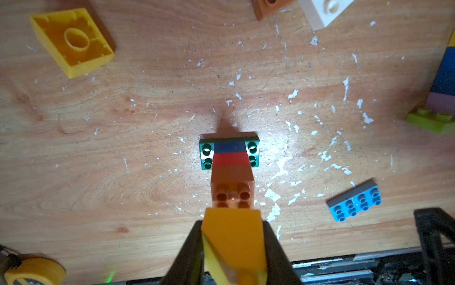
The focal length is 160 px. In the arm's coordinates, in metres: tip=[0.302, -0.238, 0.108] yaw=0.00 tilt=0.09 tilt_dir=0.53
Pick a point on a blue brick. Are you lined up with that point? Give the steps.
Blue brick: at (356, 201)
Spot straight below the gripper: (227, 199)
Gap right in the picture ≈ 0.172 m
Gap up in the picture ≈ -0.071 m
Picture right, in the arm's axes = (cos(yaw), sin(yaw)) = (cos(0.00), sin(0.00)) = (1.000, 0.000)
Picture up, in the arm's axes = (-sin(yaw), cos(yaw)) = (0.000, 1.000)
Move = gap right × picture right + gap up × picture up = 0.172 × (1.000, 0.000) + (-0.071) × (0.000, 1.000) = (0.172, -0.071) m
Target = tip + move = (0.302, -0.238) + (0.172, -0.071) = (0.474, -0.309) m
Length of the move = √(0.172² + (-0.071)²) = 0.186 m
Lined up (within 0.02 m)? 0.186 ≥ 0.02, so no
